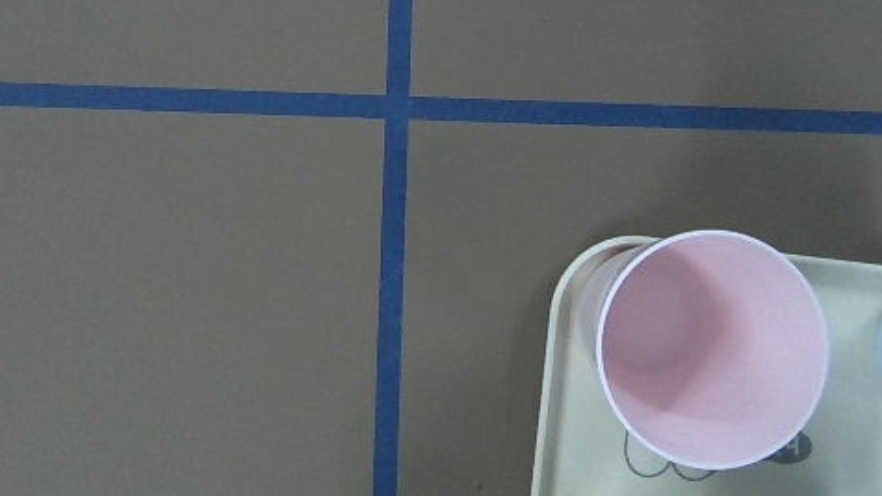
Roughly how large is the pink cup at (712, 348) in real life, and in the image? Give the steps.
Physical size ~ 7.9 cm
Edges: (712, 231), (712, 470)
Size in pixels = 470 - 231 = 239 px
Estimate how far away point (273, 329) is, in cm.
35.6
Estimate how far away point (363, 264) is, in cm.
36.0
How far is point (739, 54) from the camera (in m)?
0.37
